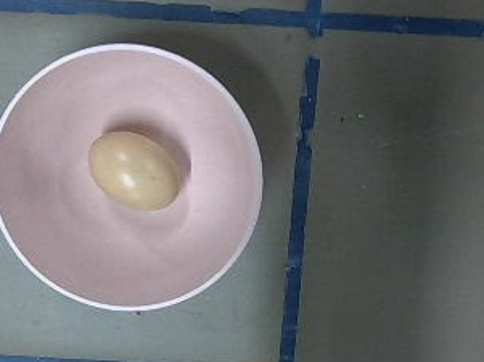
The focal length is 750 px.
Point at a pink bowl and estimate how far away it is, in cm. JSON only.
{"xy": [111, 256], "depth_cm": 45.8}
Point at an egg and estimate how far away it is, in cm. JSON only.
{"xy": [132, 169], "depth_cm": 43.4}
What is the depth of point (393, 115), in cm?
46.1
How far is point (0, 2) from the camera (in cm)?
44.9
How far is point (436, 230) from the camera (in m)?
0.478
